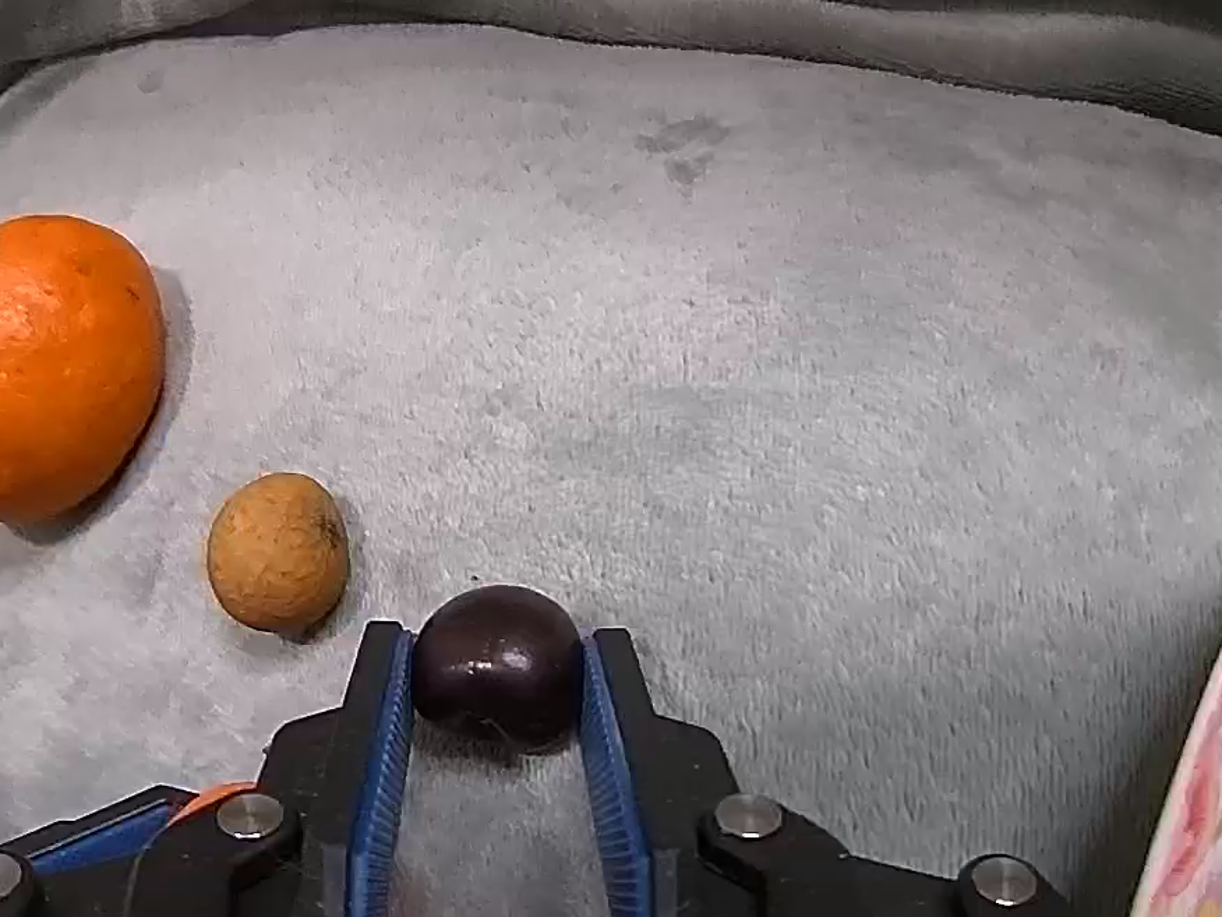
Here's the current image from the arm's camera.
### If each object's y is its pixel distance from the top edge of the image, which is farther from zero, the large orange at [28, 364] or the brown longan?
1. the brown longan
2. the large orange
1. the brown longan

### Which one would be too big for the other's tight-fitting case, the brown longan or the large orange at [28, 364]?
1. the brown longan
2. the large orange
2. the large orange

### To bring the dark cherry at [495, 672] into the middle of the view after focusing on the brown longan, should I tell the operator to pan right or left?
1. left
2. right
2. right

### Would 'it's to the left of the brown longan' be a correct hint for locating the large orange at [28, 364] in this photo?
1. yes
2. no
1. yes

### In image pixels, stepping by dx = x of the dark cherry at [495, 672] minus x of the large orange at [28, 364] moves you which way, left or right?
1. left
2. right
2. right

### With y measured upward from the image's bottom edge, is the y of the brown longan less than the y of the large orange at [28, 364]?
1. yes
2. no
1. yes

